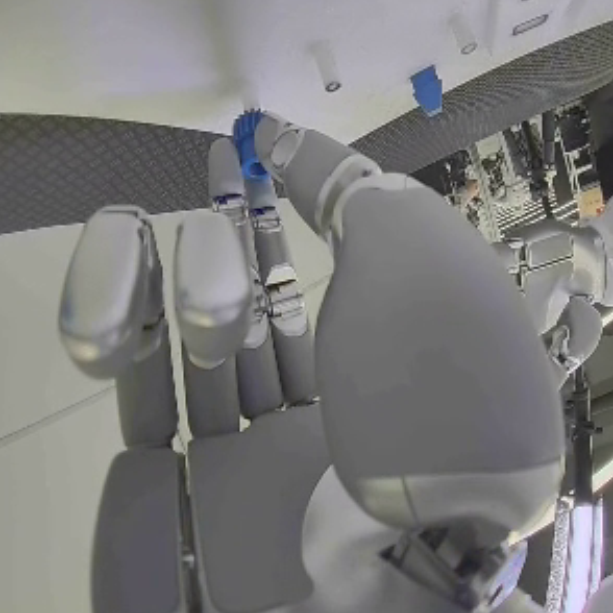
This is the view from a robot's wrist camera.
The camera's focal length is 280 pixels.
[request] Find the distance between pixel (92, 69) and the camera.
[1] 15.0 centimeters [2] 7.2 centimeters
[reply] [2] 7.2 centimeters
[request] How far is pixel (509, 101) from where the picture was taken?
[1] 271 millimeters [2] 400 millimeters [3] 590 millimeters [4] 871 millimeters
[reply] [1] 271 millimeters
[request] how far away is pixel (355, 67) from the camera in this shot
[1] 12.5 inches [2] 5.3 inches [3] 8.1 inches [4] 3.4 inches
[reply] [2] 5.3 inches
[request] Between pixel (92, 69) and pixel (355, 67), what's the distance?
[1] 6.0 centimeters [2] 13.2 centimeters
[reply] [2] 13.2 centimeters
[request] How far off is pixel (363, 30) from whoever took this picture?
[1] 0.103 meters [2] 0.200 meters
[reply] [1] 0.103 meters
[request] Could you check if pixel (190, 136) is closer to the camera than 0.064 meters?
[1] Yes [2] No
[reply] [2] No
